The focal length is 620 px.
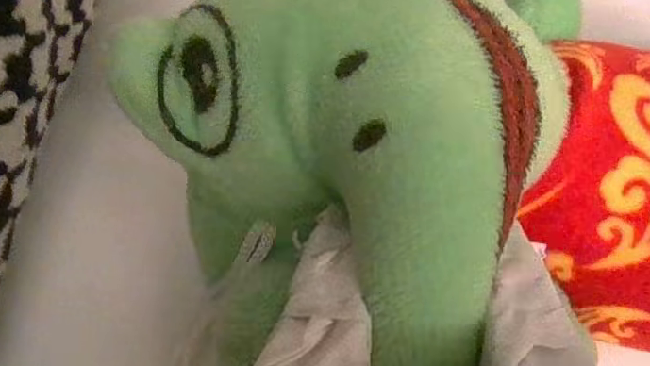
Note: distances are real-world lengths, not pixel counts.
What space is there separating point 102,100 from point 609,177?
0.463 feet

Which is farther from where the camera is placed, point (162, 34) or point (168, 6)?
point (168, 6)

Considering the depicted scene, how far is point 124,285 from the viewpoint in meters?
0.155

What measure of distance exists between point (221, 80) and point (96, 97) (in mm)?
83

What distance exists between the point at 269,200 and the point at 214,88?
0.98 inches

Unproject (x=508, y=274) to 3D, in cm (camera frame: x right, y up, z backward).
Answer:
(3.3, -1.7, -10.8)

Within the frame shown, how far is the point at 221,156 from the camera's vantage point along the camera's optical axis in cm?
12.7

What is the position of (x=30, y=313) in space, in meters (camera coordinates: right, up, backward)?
(-0.076, -0.034, -0.158)

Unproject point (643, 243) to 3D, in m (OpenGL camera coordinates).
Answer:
(0.069, -0.013, -0.129)

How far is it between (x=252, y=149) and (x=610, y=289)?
3.32 inches

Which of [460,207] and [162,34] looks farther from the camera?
[162,34]

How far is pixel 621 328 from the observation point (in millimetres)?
136

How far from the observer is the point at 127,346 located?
14.8cm

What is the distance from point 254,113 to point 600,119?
0.073 metres

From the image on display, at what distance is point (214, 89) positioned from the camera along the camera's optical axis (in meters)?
0.123

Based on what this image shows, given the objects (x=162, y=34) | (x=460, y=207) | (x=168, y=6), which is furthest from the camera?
(x=168, y=6)

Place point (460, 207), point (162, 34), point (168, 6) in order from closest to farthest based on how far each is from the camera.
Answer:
point (460, 207)
point (162, 34)
point (168, 6)

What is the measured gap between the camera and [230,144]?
125mm

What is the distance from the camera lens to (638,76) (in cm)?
13.4

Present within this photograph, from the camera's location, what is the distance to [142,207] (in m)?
0.165

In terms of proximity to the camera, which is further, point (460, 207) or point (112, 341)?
point (112, 341)

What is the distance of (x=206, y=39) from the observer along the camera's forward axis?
12.2 cm
